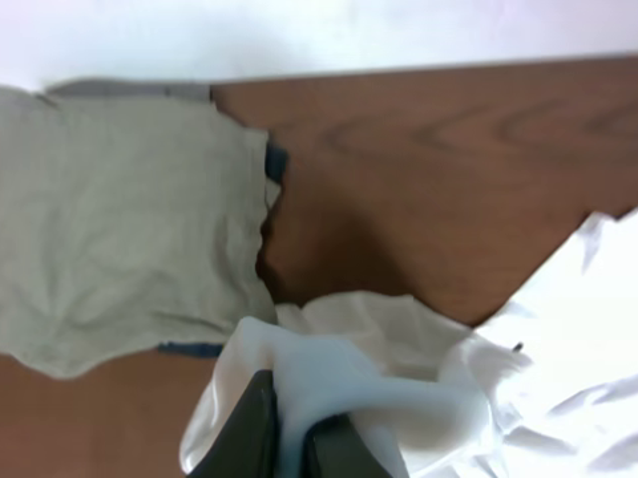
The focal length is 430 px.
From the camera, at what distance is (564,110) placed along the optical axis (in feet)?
1.743

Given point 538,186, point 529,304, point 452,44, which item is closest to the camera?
point 529,304

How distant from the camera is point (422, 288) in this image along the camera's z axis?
1.487ft

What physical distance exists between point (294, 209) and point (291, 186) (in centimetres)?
3.0

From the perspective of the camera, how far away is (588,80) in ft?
1.794

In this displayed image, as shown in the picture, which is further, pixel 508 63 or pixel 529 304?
pixel 508 63

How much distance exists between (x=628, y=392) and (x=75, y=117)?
58.7 centimetres

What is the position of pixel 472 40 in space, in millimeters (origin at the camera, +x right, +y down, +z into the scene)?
(183, -238, 528)

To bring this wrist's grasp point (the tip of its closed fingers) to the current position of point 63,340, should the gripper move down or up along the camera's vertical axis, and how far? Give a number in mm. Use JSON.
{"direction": "down", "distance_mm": 54}

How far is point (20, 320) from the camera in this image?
0.361 meters

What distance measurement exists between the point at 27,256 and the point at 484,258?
1.471ft

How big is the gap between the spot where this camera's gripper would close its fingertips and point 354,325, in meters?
0.341

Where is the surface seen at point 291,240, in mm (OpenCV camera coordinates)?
(-31, 2, 478)

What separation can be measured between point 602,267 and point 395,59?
33.4 cm

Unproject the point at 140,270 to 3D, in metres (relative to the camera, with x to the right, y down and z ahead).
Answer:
(-0.162, 0.028, 0.380)

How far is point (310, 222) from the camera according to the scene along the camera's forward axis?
1.596 feet

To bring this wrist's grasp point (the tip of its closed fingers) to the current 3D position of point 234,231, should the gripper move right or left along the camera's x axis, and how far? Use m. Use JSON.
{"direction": "left", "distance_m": 0.071}

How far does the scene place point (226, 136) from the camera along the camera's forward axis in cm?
44.2

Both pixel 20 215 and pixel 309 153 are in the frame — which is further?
pixel 309 153

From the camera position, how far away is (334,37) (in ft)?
1.690

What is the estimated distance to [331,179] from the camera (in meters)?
0.506

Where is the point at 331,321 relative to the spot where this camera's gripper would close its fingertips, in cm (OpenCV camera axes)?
(1.9, 4.8, 33.2)

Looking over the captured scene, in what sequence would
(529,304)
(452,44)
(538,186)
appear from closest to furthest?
(529,304)
(538,186)
(452,44)

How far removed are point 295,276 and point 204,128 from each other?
0.182 metres

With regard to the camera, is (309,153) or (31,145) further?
(309,153)

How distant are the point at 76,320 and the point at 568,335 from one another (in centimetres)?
45.8

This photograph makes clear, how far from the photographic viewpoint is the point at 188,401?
1.361 ft
